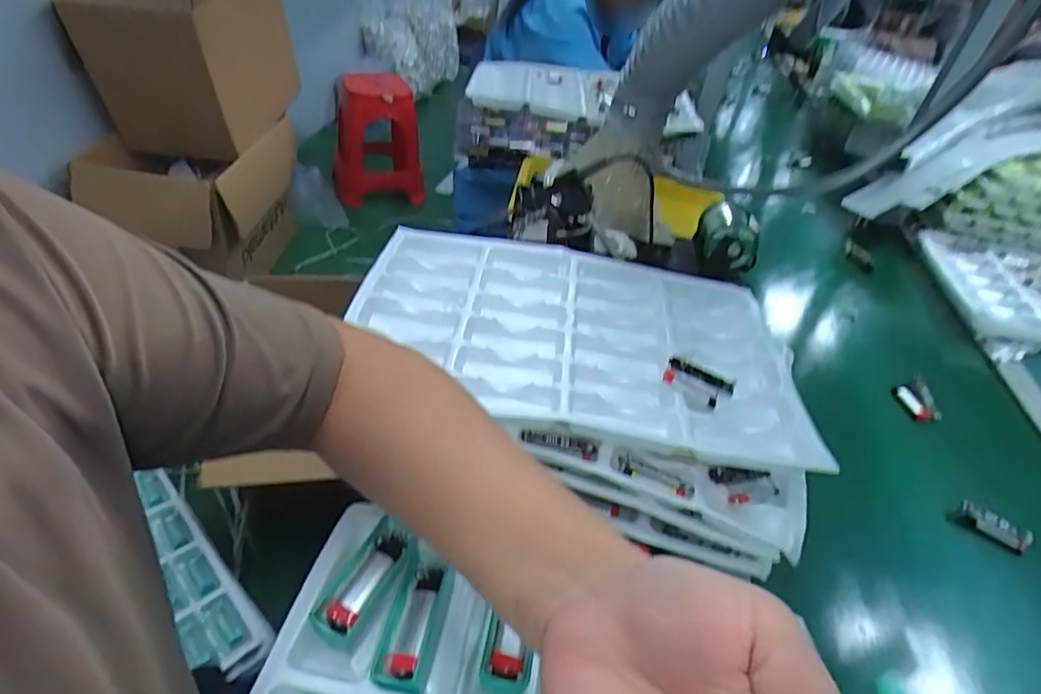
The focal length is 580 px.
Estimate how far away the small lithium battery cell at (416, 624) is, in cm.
34.1
